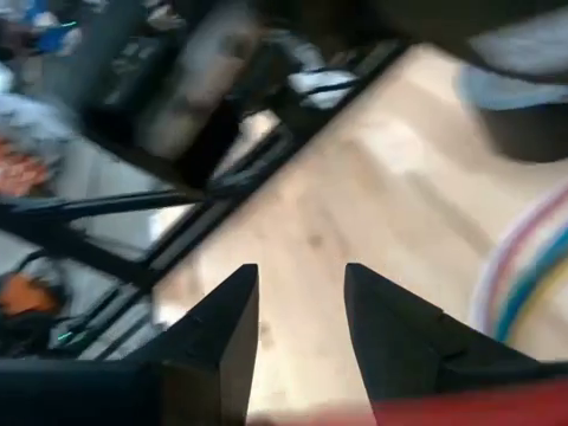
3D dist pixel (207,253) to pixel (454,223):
36.1 centimeters.
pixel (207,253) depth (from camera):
58.2 centimeters.
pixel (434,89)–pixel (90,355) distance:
69.1 centimeters.
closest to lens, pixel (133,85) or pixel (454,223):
Pixel (133,85).
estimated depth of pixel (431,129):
41.6 centimeters.
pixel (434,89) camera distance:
44.0 centimeters.
